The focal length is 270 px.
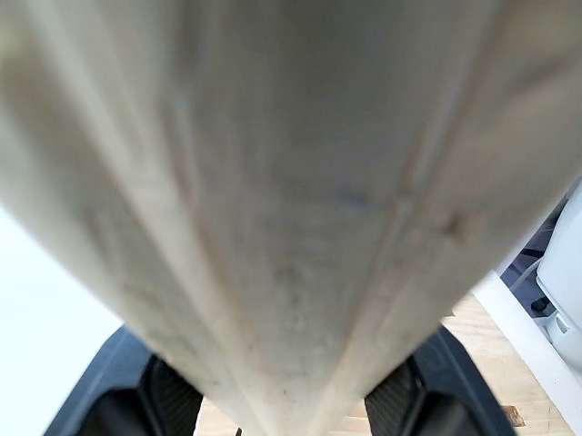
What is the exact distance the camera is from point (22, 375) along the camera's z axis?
184 millimetres

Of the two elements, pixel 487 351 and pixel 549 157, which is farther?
pixel 487 351

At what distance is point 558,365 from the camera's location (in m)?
0.246

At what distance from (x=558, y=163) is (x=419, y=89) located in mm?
25

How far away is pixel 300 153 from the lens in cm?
3.6

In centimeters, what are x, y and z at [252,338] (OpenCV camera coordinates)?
(-0.7, 2.0, 5.4)

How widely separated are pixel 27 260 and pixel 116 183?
1.052 ft

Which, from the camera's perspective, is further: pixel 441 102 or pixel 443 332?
pixel 443 332

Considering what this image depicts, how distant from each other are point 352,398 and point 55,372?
222 millimetres

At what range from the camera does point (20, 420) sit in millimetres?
164

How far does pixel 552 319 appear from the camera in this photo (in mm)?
278

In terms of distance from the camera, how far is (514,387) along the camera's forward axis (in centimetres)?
22.2

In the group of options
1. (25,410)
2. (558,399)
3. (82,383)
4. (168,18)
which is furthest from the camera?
(558,399)

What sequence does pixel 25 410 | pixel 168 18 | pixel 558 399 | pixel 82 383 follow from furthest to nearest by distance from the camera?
pixel 558 399
pixel 25 410
pixel 82 383
pixel 168 18

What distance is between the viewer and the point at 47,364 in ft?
0.632

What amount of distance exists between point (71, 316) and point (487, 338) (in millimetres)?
367

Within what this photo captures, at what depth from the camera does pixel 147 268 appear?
46 mm

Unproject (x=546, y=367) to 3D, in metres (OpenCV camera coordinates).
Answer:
(0.228, 0.115, 0.243)

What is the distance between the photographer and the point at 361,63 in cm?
3.2

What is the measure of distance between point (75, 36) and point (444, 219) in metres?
0.054

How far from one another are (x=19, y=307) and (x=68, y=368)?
0.266ft

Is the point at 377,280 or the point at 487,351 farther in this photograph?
the point at 487,351

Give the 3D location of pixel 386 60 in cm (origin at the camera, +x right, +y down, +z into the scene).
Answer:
(1.1, -2.0, 3.2)
